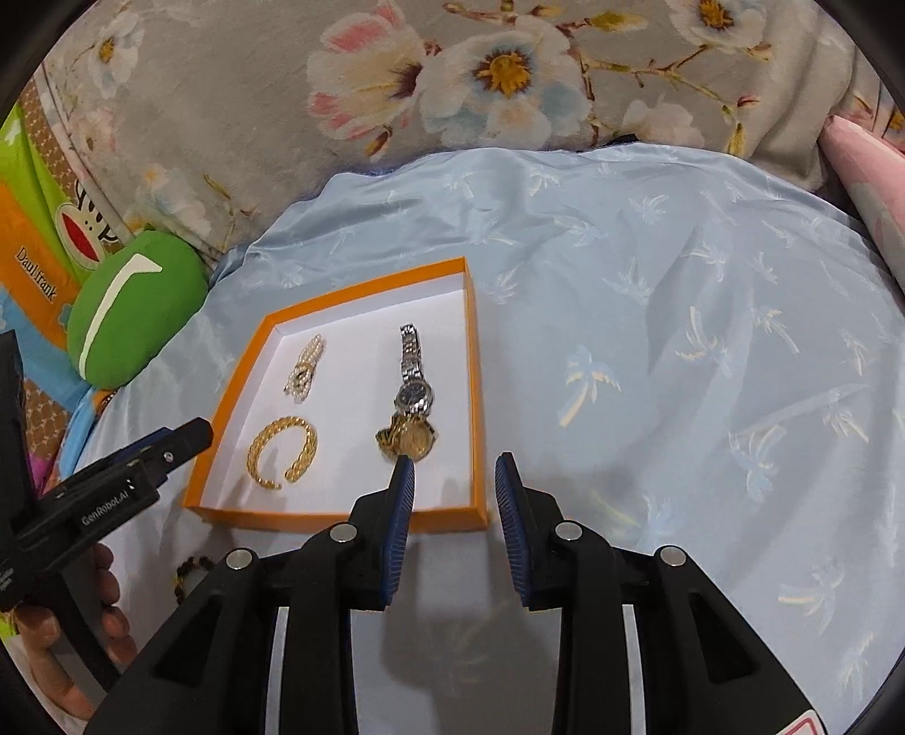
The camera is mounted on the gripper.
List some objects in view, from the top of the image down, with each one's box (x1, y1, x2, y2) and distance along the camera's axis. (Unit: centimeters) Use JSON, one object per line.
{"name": "orange box", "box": [183, 258, 488, 533], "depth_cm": 25.5}
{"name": "silver wristwatch", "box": [394, 324, 434, 417], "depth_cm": 21.9}
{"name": "gold wristwatch", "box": [376, 324, 437, 462], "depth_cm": 18.9}
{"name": "gold bracelet", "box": [247, 416, 317, 490], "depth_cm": 21.3}
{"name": "dark beaded bracelet", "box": [174, 556, 216, 605], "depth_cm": 17.4}

